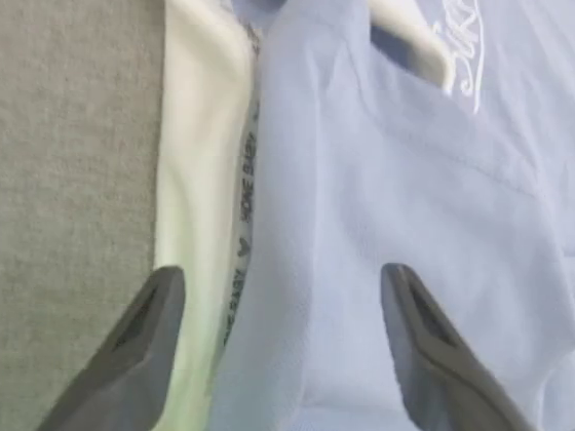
Query: Does point (490, 326) lie farther from the camera than point (110, 257)? (yes/no)
Result: Yes.
Query: Does point (266, 181) lie farther from the camera than point (505, 415)? (yes/no)
Result: Yes.
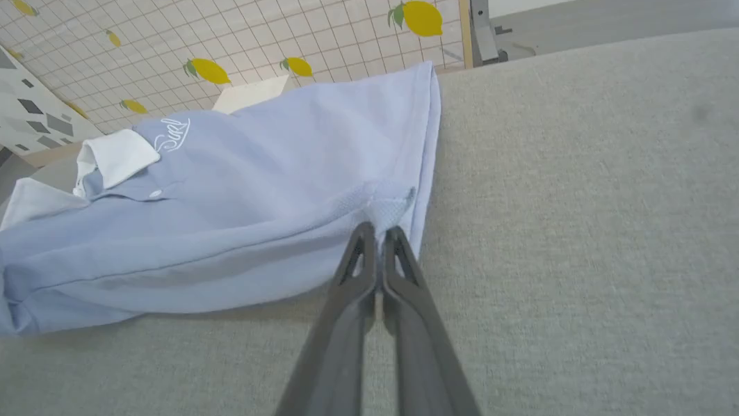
Query: Does point (215, 377) lie farther from the camera than point (51, 35)? (yes/no)
Result: No.
Query: Does point (557, 291) lie farther from the camera than point (124, 22)? (yes/no)
Result: No.
